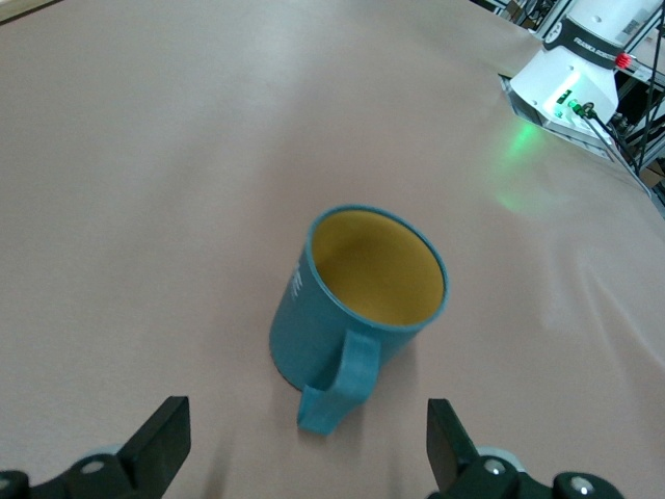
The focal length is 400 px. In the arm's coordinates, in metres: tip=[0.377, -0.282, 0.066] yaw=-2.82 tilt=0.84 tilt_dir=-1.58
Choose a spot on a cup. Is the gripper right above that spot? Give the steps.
Cup: at (368, 285)
Where the gripper would land: (270, 453)
Gap right in the picture ≈ 0.048 m
Gap up in the picture ≈ 0.096 m
Picture right, in the arm's axes = (cos(yaw), sin(yaw)) = (cos(-2.82), sin(-2.82)) = (-0.949, -0.316)
Picture up, in the arm's axes = (-sin(yaw), cos(yaw)) = (0.316, -0.949)
Move = gap right · picture right + gap up · picture up = 0.048 · (-0.949, -0.316) + 0.096 · (0.316, -0.949) = (-0.015, -0.106) m
Goal = tip + move = (0.377, -0.282) + (-0.015, -0.106) = (0.362, -0.388) m
Distance to move = √((-0.015)² + (-0.106)²) = 0.107 m
Lined up (within 0.02 m)? 0.107 ≥ 0.02, so no
